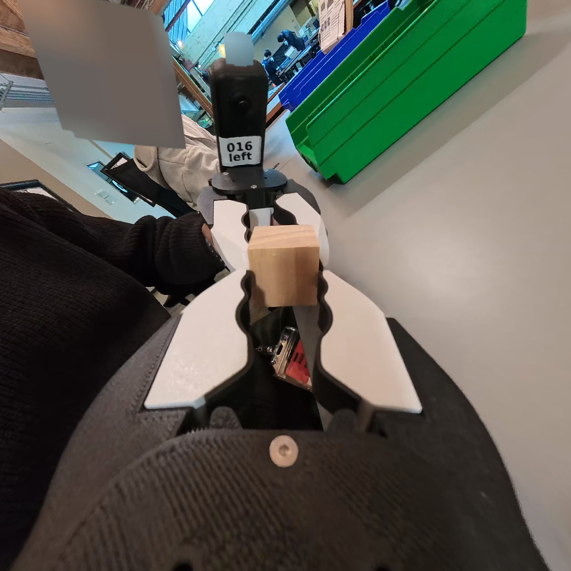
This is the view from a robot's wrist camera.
Along the viewing direction, how far away is the cube located at column 284, row 266?
Options: 8.0 inches | 5.1 inches | 3.3 inches
5.1 inches
In this picture, how far from the camera is the table located at column 463, row 262?
Options: 6.9 inches | 4.2 inches
6.9 inches
Say how far the cube located at column 284, row 266 is from the table located at column 463, row 262.
Options: 2.8 inches | 5.5 inches | 10.6 inches
5.5 inches
At what distance from the camera does point column 106, row 410 appear?
Options: 0.6 inches | 1.2 inches | 2.4 inches
2.4 inches
Work out how far point column 452, row 295 is from point column 106, row 410.
Options: 49.5 inches | 26.6 inches | 7.7 inches | 14.3 inches
7.7 inches
Straight-line distance, point column 485, row 219 to point column 557, row 142?
Options: 1.3 inches | 5.0 inches | 3.2 inches | 2.0 inches
3.2 inches
